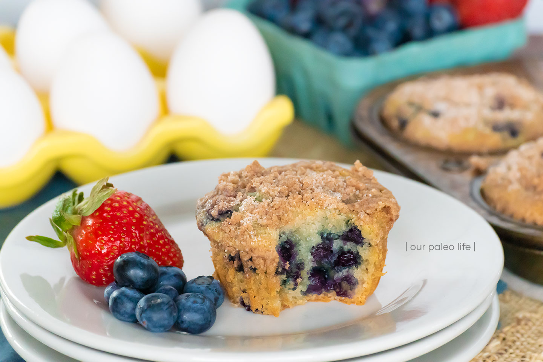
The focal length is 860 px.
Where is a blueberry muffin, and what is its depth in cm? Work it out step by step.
Position in the image: (297, 234)
Opposite edges: (209, 238), (390, 229)
Apparent size = √((390 - 209)² + (238 - 229)²) = 181 px
Physical size ≈ 6.2 cm
Distance = focal length · physical size / apparent size = 860 · 6.2 / 181 = 29.5 cm
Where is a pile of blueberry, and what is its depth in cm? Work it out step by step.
Position in the image: (161, 296)
Opposite edges: (110, 284), (215, 310)
Apparent size = √((215 - 110)² + (310 - 284)²) = 108 px
Physical size ≈ 3.5 cm
Distance = focal length · physical size / apparent size = 860 · 3.5 / 108 = 27.9 cm
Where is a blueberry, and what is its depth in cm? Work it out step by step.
Position in the image: (135, 270)
Opposite edges: (113, 266), (158, 275)
Apparent size = √((158 - 113)² + (275 - 266)²) = 46 px
Physical size ≈ 1.5 cm
Distance = focal length · physical size / apparent size = 860 · 1.5 / 46 = 28.0 cm
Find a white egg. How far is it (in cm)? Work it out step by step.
Position in the image: (221, 71)
Opposite edges: (214, 126), (228, 9)
Apparent size = √((228 - 214)² + (126 - 9)²) = 118 px
Physical size ≈ 5.2 cm
Distance = focal length · physical size / apparent size = 860 · 5.2 / 118 = 37.9 cm
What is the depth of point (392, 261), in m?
0.312
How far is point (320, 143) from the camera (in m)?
0.446
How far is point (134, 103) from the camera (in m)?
0.365
